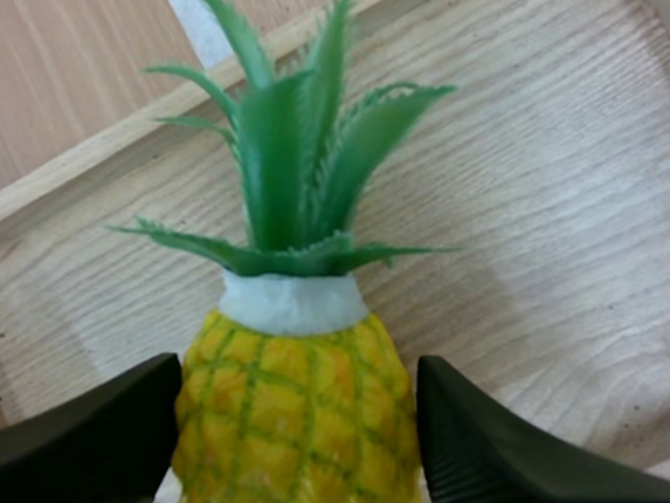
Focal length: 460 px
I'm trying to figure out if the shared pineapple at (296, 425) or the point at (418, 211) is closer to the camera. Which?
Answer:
The shared pineapple at (296, 425).
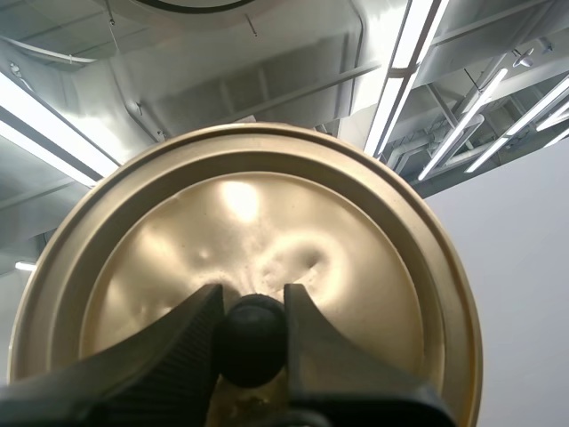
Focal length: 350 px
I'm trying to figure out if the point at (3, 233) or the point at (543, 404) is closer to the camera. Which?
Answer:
The point at (543, 404).
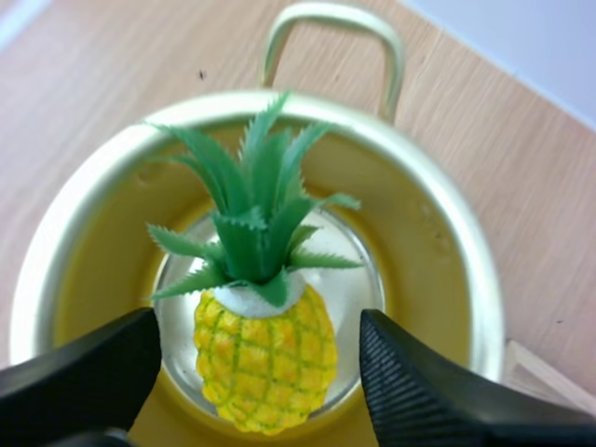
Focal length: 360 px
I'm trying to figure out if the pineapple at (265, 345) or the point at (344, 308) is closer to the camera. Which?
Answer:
The pineapple at (265, 345).
